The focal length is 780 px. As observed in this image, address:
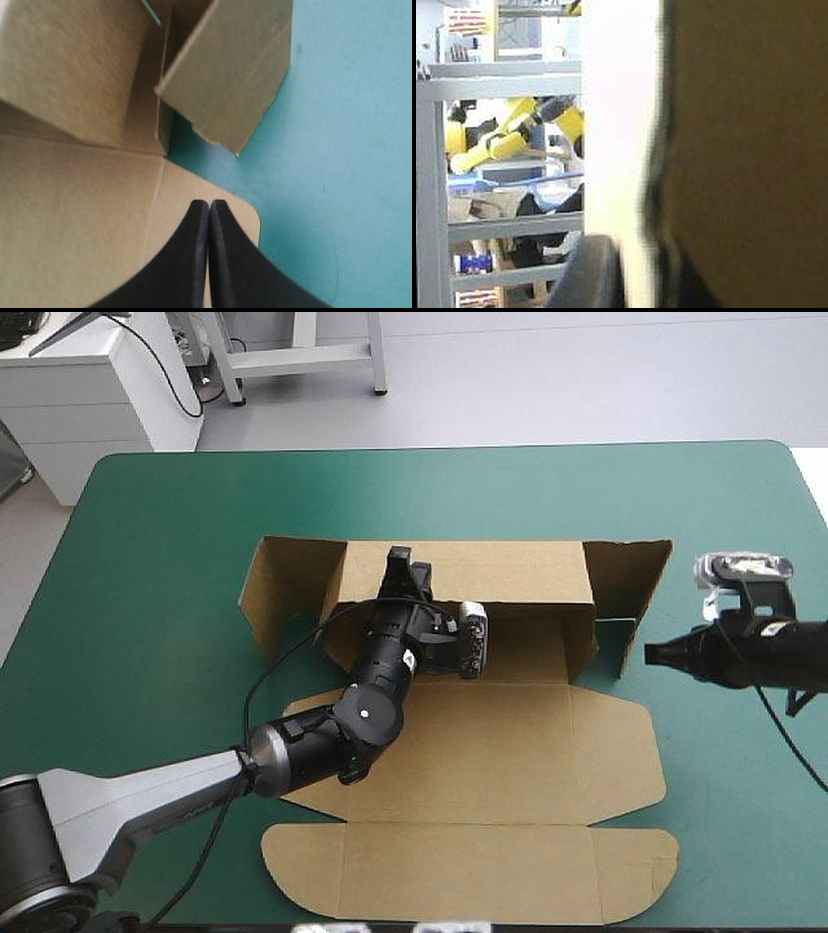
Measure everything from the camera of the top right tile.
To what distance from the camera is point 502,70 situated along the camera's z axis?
2.184 metres

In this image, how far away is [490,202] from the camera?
444.8cm

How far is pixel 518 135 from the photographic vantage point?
11.874ft

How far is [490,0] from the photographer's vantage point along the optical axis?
3660mm
